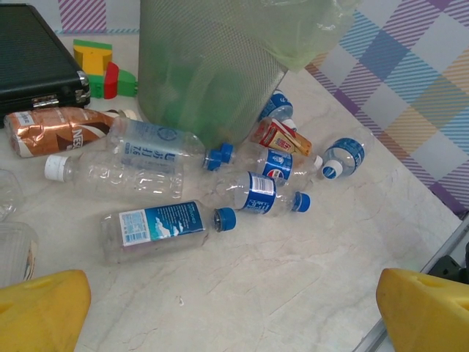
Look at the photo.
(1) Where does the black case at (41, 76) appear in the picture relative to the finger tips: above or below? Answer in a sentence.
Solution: In the picture, the black case at (41, 76) is above the finger tips.
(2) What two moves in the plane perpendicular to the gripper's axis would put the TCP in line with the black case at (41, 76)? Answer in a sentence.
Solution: Shift it 25.6 centimetres left and 2.5 centimetres up.
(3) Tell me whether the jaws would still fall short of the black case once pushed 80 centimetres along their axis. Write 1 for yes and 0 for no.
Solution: 0
